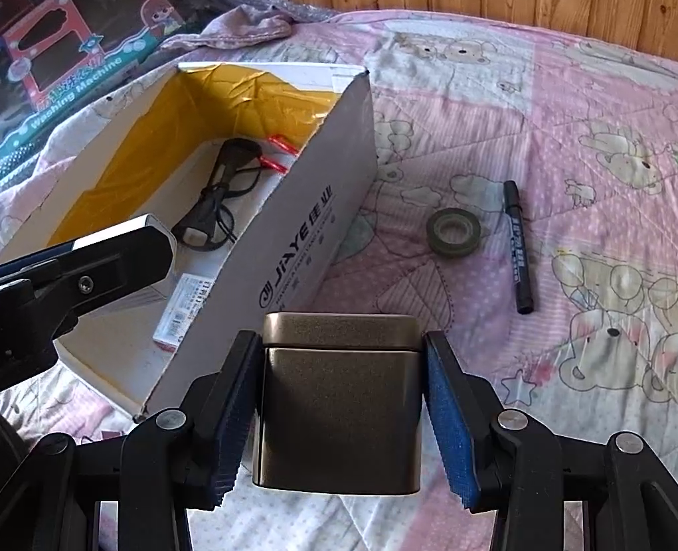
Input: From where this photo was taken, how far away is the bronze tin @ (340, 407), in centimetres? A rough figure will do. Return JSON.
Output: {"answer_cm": 11}
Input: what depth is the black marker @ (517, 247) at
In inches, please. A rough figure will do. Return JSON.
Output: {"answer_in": 12}
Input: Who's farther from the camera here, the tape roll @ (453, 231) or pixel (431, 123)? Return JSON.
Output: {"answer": "pixel (431, 123)"}
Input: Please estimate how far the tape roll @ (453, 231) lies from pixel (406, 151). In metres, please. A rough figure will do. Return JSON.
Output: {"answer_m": 0.12}
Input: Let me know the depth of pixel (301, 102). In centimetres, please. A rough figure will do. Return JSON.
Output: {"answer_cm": 37}
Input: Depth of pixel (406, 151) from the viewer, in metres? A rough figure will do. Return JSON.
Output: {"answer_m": 0.42}
